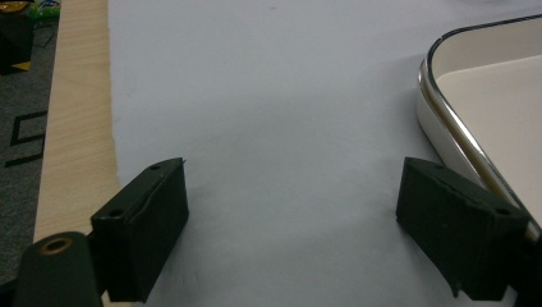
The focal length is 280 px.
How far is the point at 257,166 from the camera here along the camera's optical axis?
113mm

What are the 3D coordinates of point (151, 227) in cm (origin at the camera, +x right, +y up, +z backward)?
(-3.0, -1.9, -6.9)

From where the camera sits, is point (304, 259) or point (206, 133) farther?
point (206, 133)

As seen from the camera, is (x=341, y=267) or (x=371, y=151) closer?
(x=341, y=267)

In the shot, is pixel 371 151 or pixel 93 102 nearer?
pixel 371 151

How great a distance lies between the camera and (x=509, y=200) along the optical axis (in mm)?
70

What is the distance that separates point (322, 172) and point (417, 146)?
0.043 metres

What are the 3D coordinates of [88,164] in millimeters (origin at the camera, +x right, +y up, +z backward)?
(-85, -5, -130)

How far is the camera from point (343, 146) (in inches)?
4.63

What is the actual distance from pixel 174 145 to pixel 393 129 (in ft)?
0.313

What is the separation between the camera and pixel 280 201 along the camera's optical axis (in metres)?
0.106

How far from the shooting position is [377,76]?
0.137 metres

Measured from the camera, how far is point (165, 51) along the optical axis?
0.147m

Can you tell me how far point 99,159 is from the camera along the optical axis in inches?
5.16

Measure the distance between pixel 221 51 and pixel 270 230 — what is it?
0.097 meters

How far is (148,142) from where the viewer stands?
119 mm

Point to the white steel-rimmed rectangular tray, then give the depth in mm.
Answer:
[472, 109], 122 mm
